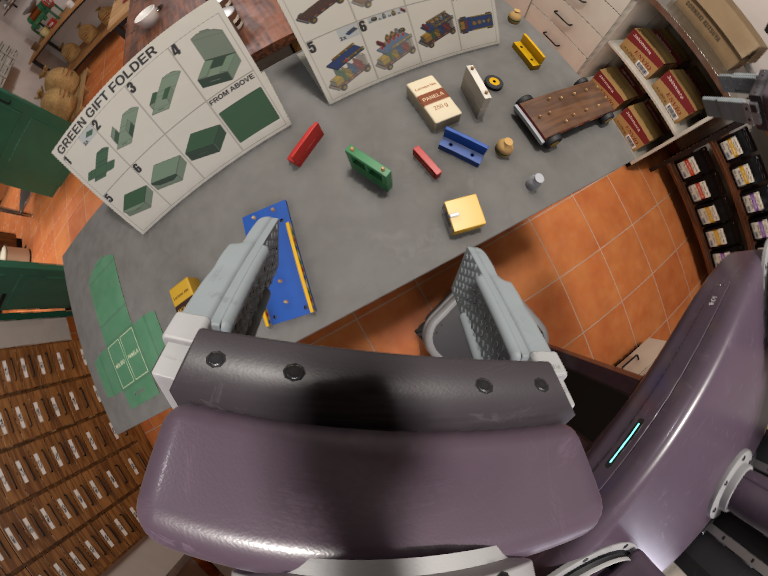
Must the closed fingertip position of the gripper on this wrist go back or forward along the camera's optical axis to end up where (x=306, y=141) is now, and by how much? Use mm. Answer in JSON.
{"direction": "forward", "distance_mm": 322}

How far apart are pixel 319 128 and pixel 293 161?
7.6cm

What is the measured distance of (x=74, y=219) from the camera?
150.2 centimetres

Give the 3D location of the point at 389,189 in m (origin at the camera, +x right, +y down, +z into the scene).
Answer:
(0.009, -0.168, 0.497)

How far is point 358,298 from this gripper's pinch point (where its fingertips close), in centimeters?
35.4

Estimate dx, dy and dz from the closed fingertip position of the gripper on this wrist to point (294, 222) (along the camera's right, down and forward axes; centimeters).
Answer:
(-15.3, -9.9, 35.9)

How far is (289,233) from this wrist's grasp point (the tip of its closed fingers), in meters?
0.38

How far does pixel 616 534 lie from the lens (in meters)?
0.13

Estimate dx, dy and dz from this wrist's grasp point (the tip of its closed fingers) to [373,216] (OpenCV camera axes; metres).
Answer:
(-0.011, -0.105, 0.352)

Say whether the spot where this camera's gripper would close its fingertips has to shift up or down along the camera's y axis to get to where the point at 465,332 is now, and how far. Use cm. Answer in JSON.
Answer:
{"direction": "down", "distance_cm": 3.7}

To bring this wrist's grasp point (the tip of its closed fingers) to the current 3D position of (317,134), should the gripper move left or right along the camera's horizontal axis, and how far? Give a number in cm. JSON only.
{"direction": "left", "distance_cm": 11.4}

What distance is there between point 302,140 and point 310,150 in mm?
40

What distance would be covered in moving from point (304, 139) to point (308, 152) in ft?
0.13

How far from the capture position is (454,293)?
0.529ft

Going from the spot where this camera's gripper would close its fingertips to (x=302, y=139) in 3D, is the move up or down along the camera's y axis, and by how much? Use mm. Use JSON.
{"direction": "up", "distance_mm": 241}

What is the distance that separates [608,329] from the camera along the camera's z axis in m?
1.28

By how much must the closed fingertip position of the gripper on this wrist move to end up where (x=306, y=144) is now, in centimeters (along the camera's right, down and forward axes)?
(-13.1, -23.7, 32.8)

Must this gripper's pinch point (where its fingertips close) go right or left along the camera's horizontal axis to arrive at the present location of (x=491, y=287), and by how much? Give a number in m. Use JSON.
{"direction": "right", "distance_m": 0.052}

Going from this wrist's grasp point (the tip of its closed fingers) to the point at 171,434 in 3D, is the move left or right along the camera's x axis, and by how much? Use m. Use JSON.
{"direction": "left", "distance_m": 0.032}

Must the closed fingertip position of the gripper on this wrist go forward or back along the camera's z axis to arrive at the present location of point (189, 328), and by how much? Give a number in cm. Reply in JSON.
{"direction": "back", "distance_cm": 8.1}
